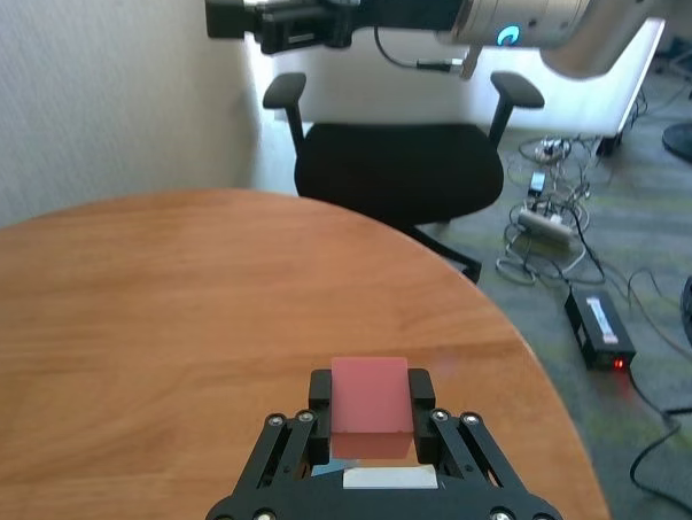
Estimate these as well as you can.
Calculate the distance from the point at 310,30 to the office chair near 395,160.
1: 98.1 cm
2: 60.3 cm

1

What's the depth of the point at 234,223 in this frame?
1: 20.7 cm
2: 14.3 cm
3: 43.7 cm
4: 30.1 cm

3

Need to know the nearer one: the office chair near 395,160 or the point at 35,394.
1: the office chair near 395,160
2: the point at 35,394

2

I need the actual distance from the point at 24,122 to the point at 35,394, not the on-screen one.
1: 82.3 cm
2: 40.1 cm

2

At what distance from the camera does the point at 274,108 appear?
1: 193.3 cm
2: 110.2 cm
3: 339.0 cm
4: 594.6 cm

2

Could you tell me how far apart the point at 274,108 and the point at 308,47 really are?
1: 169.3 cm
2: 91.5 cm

2

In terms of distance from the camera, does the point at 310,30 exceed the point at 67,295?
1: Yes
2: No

2

